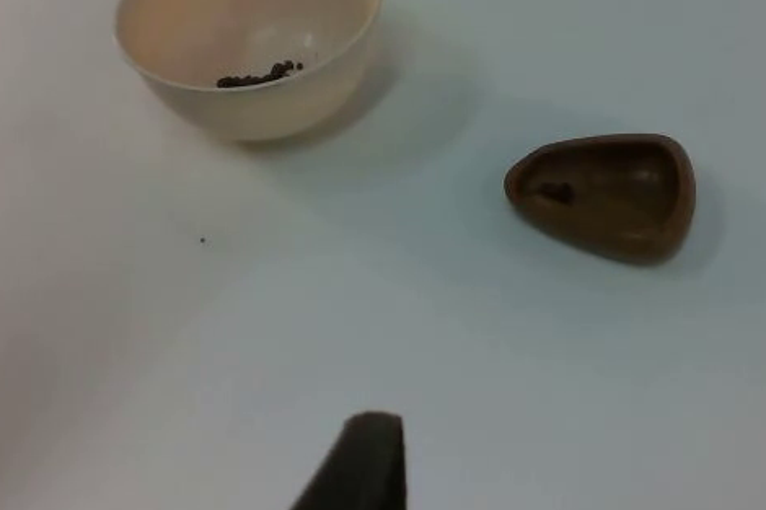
Prompt: To tow the cup near (603,194) toward the nearer side edge of the picture, do you pull it left?
(a) yes
(b) no
Response: (b)

Prompt: If you counted objects on each side of the photo's vertical midline, which side's count, right or left, would leave out the cup near (603,194)?
(a) right
(b) left
Response: (b)

